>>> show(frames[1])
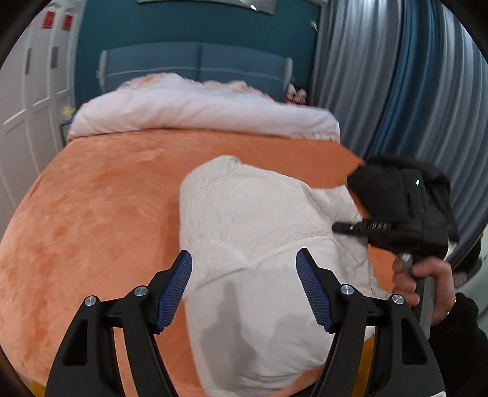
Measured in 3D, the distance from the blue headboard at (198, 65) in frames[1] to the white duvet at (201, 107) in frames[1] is 38.8 inches.
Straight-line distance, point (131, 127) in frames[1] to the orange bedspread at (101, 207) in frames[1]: 23.8 inches.
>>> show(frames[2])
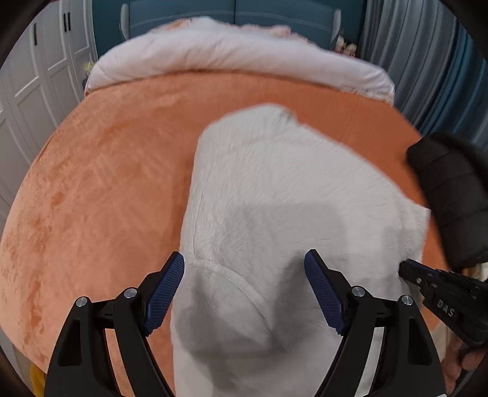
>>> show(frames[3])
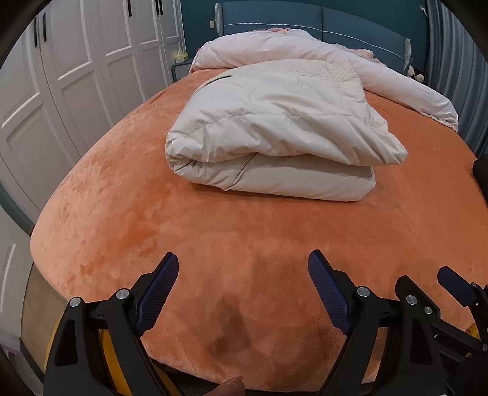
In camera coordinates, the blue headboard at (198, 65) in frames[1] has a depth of 53.2 inches.
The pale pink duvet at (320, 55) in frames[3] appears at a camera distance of 24.8 inches.
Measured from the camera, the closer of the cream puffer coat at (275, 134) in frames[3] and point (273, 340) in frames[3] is point (273, 340) in frames[3].
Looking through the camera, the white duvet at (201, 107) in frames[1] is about 32.3 inches away.
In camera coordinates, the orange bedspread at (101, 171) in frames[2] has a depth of 12.3 inches.
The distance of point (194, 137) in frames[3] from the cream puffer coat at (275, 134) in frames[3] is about 3.2 inches.
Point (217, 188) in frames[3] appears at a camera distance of 9.2 inches.
